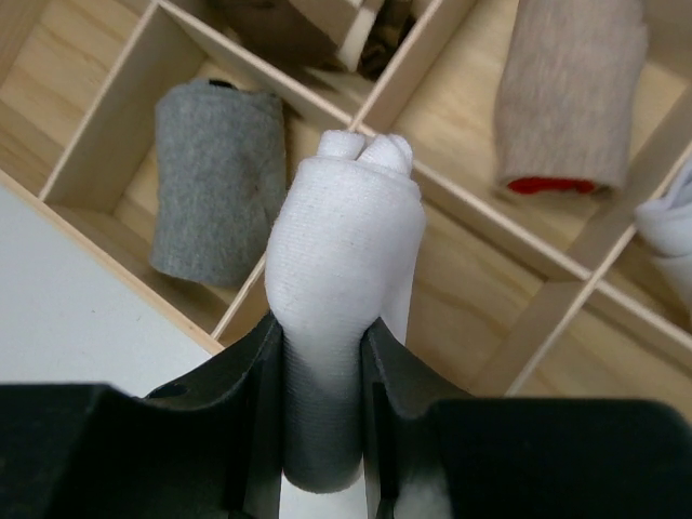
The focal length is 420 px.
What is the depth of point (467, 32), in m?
0.204
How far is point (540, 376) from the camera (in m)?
0.199
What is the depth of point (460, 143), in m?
0.206
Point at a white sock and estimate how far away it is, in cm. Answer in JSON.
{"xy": [347, 233], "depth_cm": 11.3}
